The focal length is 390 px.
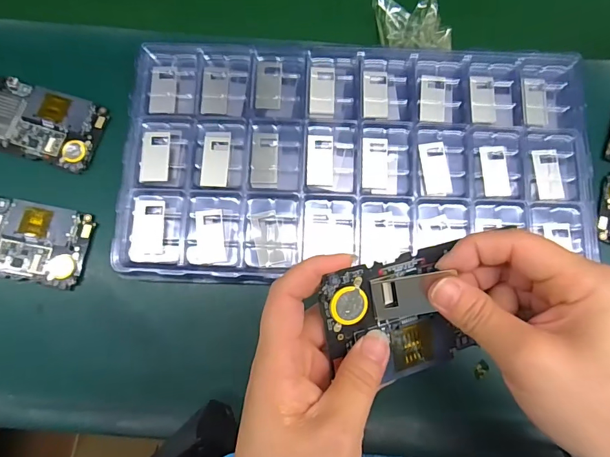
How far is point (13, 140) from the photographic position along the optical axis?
361 mm

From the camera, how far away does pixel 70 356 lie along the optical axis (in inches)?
13.07

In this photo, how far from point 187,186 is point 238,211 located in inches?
1.84

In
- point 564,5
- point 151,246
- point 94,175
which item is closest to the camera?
point 151,246

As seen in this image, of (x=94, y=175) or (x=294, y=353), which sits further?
(x=94, y=175)

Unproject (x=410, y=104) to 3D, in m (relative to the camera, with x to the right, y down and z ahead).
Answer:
(0.091, -0.107, 0.335)

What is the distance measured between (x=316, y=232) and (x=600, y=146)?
0.275 m

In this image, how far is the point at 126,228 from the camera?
0.324 m

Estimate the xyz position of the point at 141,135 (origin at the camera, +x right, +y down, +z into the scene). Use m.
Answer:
(-0.138, -0.079, 0.340)

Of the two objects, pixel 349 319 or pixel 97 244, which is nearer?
pixel 349 319

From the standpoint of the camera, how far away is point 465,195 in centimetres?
32.7

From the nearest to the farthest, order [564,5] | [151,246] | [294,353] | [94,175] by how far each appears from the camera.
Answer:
1. [294,353]
2. [151,246]
3. [94,175]
4. [564,5]

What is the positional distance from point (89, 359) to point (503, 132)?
0.396 metres

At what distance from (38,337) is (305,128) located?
0.280 metres

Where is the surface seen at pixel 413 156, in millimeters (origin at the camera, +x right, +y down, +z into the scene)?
(92, -61, 328)

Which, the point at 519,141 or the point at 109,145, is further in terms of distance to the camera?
the point at 109,145

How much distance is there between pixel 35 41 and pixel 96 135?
0.128 m

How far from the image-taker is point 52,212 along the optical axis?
34.8cm

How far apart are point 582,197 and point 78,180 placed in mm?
436

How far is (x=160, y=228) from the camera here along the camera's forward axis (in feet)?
1.079

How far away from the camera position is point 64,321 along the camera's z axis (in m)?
0.337

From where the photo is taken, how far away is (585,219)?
1.044ft

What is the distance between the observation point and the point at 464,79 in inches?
13.26
